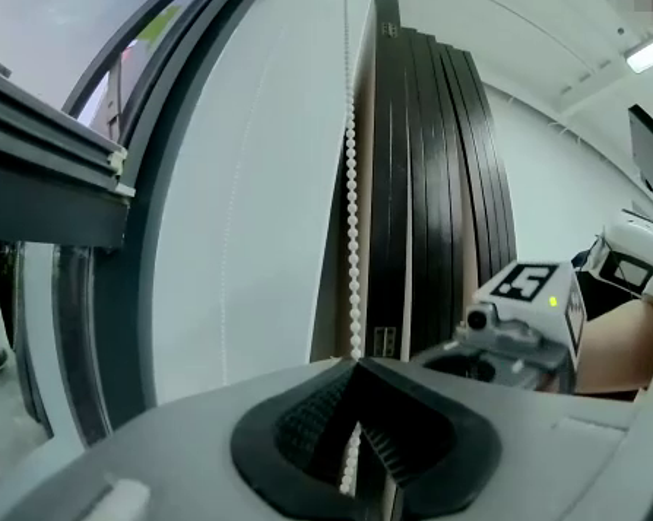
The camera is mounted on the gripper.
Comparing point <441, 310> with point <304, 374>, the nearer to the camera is point <304, 374>.
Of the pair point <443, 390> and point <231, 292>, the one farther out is point <231, 292>.
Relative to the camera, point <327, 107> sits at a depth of 29.5 cm.
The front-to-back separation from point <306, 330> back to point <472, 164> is 16.2 cm.
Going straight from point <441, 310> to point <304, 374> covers 45.5 cm.
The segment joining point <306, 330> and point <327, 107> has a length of 33.1 cm.
